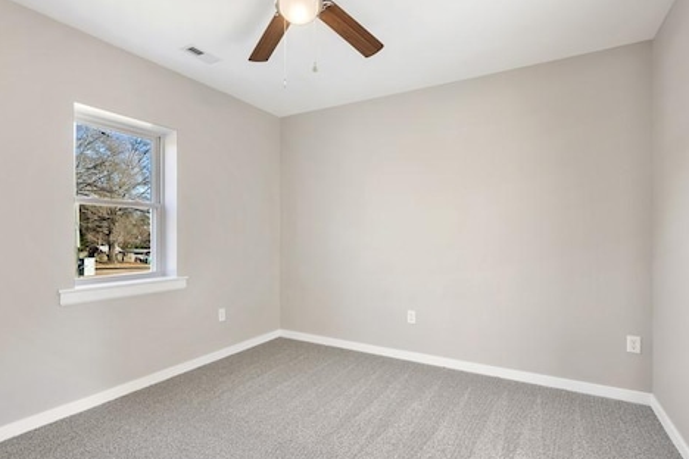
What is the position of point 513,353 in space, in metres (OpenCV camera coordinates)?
(1.34, 1.01, 3.12)

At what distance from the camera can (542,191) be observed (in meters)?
3.04

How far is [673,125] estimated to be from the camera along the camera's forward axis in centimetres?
230

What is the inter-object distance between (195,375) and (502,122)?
325 cm

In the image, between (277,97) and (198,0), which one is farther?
(277,97)

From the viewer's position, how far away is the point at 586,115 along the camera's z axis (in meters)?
2.92

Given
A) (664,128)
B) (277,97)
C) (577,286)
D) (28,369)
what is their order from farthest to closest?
1. (277,97)
2. (577,286)
3. (664,128)
4. (28,369)

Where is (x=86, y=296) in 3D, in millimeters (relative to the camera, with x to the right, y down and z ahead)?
(-1717, 444, 2325)

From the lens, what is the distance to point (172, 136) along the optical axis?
119 inches

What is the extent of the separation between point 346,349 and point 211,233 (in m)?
1.79

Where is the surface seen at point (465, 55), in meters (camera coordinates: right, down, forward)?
(0.87, -1.28, 2.89)

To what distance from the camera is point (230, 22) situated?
2.34 metres

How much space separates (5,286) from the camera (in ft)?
6.38

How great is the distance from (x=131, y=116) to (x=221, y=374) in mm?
2133

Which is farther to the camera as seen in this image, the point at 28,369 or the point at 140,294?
the point at 140,294

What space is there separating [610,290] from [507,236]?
2.51 ft

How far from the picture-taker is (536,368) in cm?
304

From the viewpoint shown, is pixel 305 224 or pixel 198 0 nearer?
pixel 198 0

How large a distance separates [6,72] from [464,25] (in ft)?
8.97

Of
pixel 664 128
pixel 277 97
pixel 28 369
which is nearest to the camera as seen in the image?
pixel 28 369

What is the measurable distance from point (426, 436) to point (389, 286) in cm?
160

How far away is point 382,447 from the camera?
2.05 m

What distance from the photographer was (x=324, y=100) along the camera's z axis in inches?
149
